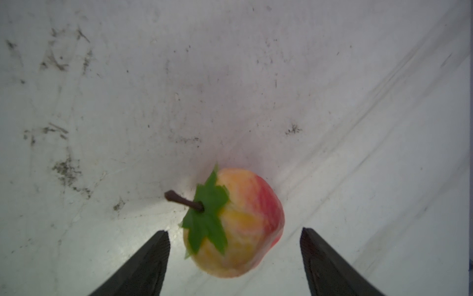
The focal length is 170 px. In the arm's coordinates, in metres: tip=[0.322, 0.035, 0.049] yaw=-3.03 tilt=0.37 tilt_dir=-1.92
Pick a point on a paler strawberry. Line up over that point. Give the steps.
Paler strawberry: at (245, 225)
Where the gripper would land: (231, 238)
Offset right in the picture ≈ 0.006 m
Offset up in the picture ≈ 0.013 m
Picture right, in the arm's axes = (cos(yaw), sin(yaw)) = (cos(-3.03), sin(-3.03)) = (-0.994, -0.111)
Picture up, in the arm's axes = (-sin(yaw), cos(yaw)) = (0.111, -0.994)
Move = offset right × picture right + offset up × picture up = 0.006 × (-0.994, -0.111) + 0.013 × (0.111, -0.994) = (-0.005, -0.014) m
New position = tip + move = (0.322, 0.035) + (-0.005, -0.014) = (0.317, 0.021) m
Length of the move = √((-0.005)² + (-0.014)²) = 0.015 m
Lined up already (within 0.02 m)? 0.015 < 0.02, so yes
